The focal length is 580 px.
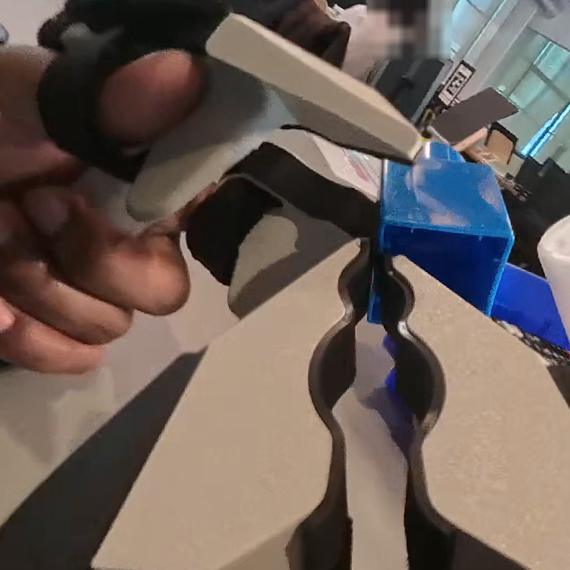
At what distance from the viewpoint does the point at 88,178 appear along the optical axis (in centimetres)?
20.3

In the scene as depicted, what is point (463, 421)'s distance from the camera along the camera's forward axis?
0.264 feet

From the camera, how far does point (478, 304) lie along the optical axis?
0.460 feet

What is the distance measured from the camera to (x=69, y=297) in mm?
203

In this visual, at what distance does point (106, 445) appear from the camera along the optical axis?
8.3 cm

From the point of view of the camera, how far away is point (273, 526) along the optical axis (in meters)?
0.069

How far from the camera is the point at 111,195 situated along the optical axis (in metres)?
0.199
